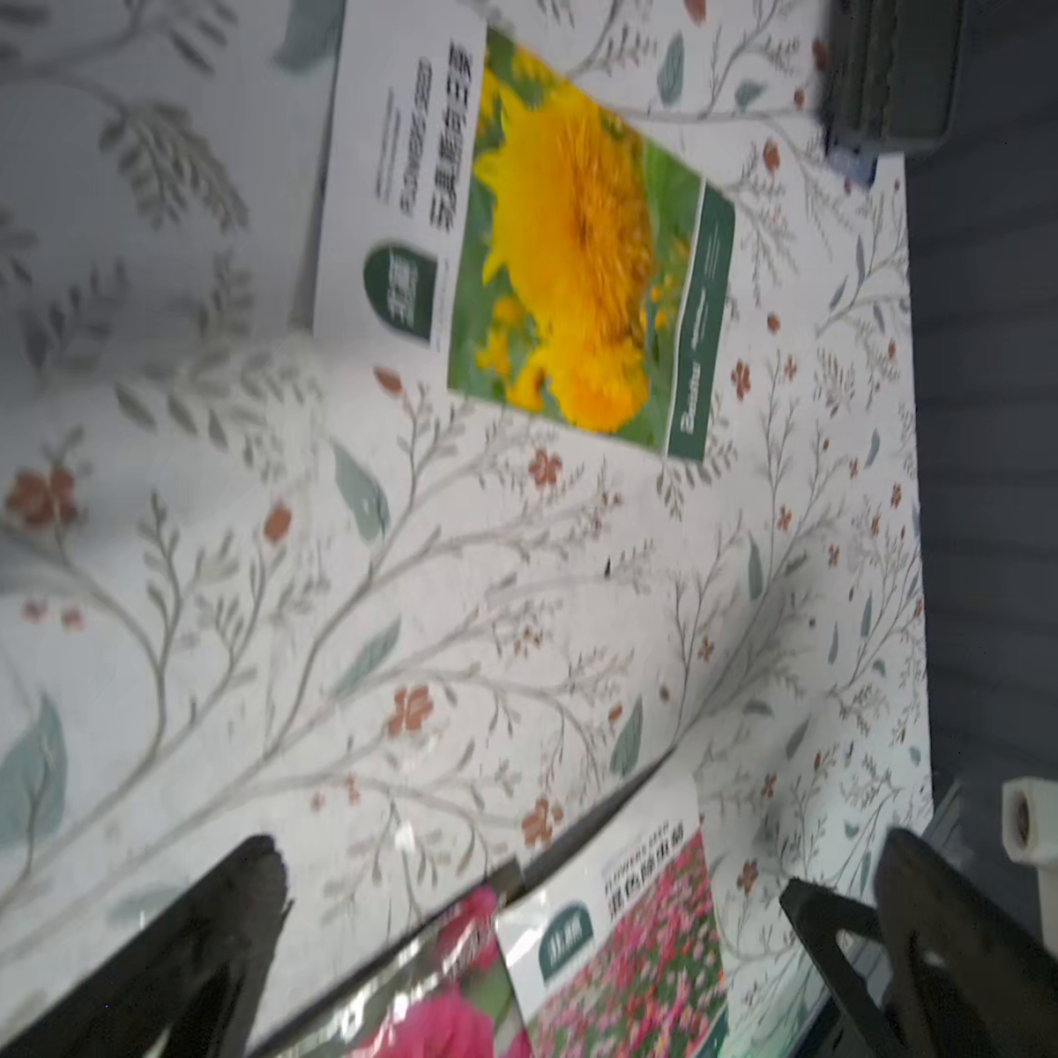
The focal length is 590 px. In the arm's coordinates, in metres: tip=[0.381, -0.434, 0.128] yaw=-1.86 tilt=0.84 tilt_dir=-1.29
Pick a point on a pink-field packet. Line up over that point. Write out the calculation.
Pink-field packet: pixel (612, 942)
Going straight down, the gripper lands at: (322, 701)
Error right in the image: about 0.118 m
Error up in the image: about -0.126 m
Image right, in the arm's axes = (cos(yaw), sin(yaw)) = (cos(-1.86), sin(-1.86)) = (-0.285, -0.958)
Image up, in the arm's axes = (-sin(yaw), cos(yaw)) = (0.958, -0.285)
Move = error right * image right + error up * image up = 0.118 * (-0.285, -0.958) + (-0.126) * (0.958, -0.285) = (-0.154, -0.077) m
Target = tip + move = (0.381, -0.434) + (-0.154, -0.077) = (0.227, -0.511) m
Distance to move = sqrt((-0.154)^2 + (-0.077)^2) = 0.172 m
Lined up already (within 0.02 m)? 0.172 >= 0.02, so no
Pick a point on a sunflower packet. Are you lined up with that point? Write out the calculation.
Sunflower packet: pixel (530, 244)
Going straight down, the gripper lands at: (322, 701)
Error right in the image: about 0.070 m
Error up in the image: about 0.136 m
Image right, in the arm's axes = (cos(yaw), sin(yaw)) = (cos(-1.86), sin(-1.86)) = (-0.285, -0.958)
Image up, in the arm's axes = (-sin(yaw), cos(yaw)) = (0.958, -0.285)
Move = error right * image right + error up * image up = 0.070 * (-0.285, -0.958) + 0.136 * (0.958, -0.285) = (0.110, -0.106) m
Target = tip + move = (0.381, -0.434) + (0.110, -0.106) = (0.491, -0.540) m
Distance to move = sqrt(0.110^2 + (-0.106)^2) = 0.153 m
Lined up (within 0.02 m)? 0.153 >= 0.02, so no
